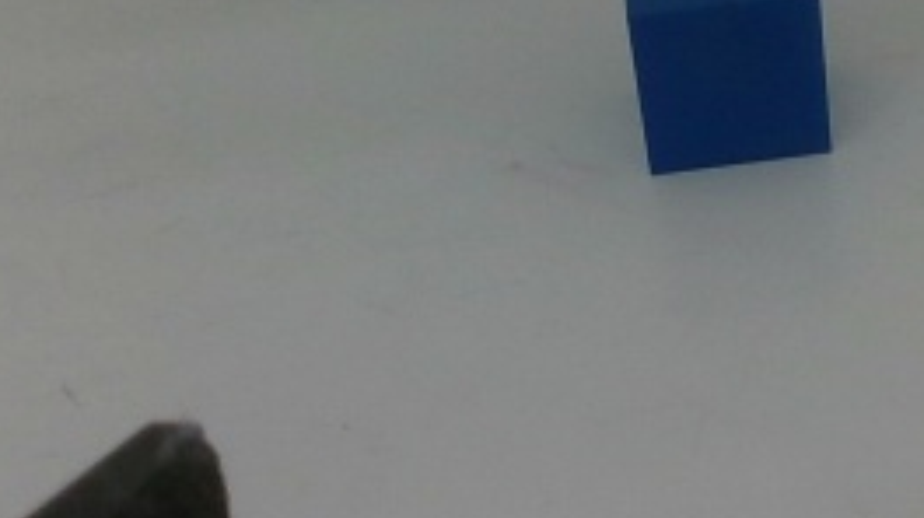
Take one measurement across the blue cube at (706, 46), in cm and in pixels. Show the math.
Real size ≈ 5.0 cm
Edges: (634, 56), (825, 30)
Size in pixels = √((825 − 634)² + (56 − 30)²) = 193 px
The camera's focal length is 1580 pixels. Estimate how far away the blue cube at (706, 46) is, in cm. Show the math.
Depth = focal length × real size / size in pixels = 1580 × 5.0 / 193 = 40.9 cm
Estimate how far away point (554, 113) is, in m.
0.474
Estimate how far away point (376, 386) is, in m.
0.376
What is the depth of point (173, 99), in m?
0.509
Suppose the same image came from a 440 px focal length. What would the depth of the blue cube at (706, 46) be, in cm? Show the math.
Depth = focal length × real size / size in pixels = 440 × 5.0 / 193 = 11.4 cm
